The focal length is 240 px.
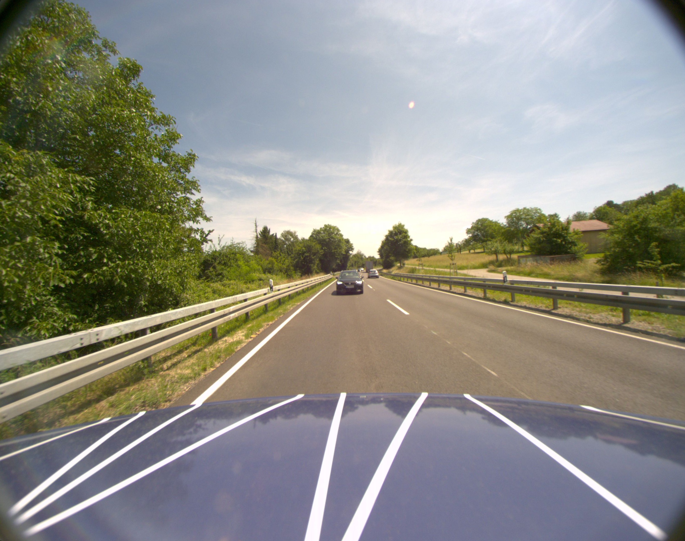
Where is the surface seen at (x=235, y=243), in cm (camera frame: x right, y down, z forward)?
(-1340, -366, 2976)

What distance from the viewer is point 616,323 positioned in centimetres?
668

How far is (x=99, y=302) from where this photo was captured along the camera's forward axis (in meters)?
8.77

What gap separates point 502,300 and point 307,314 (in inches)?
370

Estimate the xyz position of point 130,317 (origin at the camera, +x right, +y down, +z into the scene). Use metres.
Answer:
(-8.14, 1.68, 9.19)

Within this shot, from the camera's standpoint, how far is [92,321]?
8275mm

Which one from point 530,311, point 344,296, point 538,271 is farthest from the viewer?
point 538,271

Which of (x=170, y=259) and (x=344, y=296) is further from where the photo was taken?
(x=344, y=296)

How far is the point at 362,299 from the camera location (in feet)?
44.4

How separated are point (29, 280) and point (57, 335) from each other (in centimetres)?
221

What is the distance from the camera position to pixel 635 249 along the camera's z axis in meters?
17.0

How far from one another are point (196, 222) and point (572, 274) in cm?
2777

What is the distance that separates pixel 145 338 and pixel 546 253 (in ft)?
119

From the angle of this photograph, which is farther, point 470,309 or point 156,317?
point 156,317

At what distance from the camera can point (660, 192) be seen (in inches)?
2907

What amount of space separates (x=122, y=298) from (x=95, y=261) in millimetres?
2053

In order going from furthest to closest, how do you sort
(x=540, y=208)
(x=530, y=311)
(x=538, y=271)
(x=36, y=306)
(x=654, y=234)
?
(x=540, y=208) → (x=538, y=271) → (x=654, y=234) → (x=530, y=311) → (x=36, y=306)

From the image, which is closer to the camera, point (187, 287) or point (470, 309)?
point (470, 309)

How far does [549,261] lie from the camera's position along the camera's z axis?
987 inches

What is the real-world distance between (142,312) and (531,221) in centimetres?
8479

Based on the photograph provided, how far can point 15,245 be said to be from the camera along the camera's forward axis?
5.77 metres

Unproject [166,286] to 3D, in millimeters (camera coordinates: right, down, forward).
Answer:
(-6562, 489, 8918)

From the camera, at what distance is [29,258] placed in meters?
5.61
